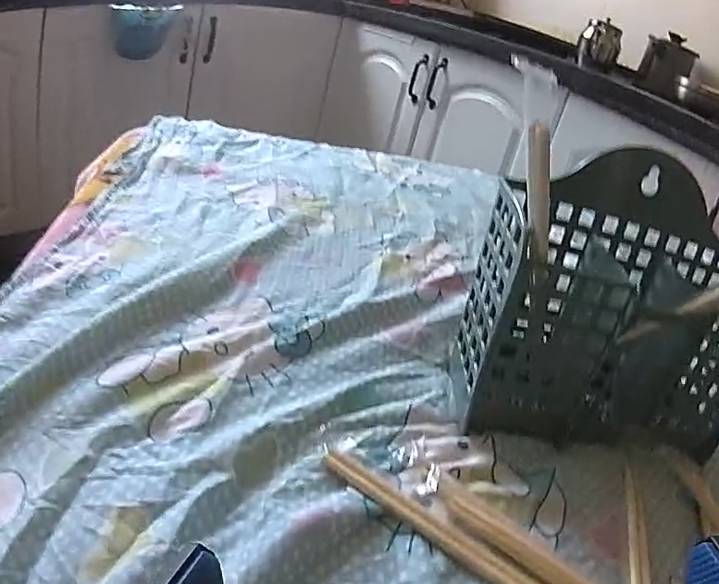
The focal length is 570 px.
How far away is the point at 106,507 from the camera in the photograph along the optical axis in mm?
215

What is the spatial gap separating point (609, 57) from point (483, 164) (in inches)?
18.47

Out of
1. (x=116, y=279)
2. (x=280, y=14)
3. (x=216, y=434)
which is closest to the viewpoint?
(x=216, y=434)

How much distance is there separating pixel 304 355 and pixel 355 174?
0.333 m

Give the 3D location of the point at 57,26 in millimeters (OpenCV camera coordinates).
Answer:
(-737, -665, 1132)

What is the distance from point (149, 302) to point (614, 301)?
26.4 centimetres

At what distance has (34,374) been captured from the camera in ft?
0.880

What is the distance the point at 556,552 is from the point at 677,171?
0.740ft

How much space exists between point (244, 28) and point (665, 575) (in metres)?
1.533

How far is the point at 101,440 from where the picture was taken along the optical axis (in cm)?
24.7

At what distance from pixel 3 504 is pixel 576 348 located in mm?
283

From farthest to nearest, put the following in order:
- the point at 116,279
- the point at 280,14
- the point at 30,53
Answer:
the point at 280,14 → the point at 30,53 → the point at 116,279

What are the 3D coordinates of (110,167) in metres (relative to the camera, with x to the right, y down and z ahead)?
(-0.254, -0.133, 0.536)

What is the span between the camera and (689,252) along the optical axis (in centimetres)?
31.6

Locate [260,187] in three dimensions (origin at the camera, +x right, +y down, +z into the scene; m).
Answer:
(-0.096, -0.102, 0.539)

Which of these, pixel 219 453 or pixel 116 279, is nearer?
pixel 219 453

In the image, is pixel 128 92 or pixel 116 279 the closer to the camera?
pixel 116 279

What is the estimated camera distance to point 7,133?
3.926ft

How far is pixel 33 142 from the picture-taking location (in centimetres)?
125.5

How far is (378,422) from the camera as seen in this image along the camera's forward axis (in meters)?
0.289

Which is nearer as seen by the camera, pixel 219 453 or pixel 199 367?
pixel 219 453

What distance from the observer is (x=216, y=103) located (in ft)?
4.891

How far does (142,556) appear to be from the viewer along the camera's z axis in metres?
0.195
